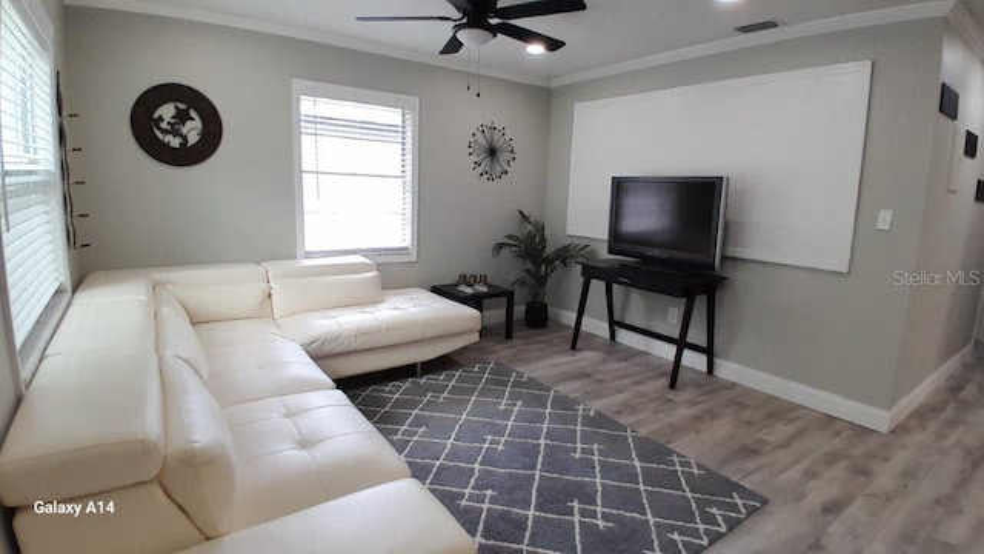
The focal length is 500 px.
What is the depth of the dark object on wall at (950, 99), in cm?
292.4
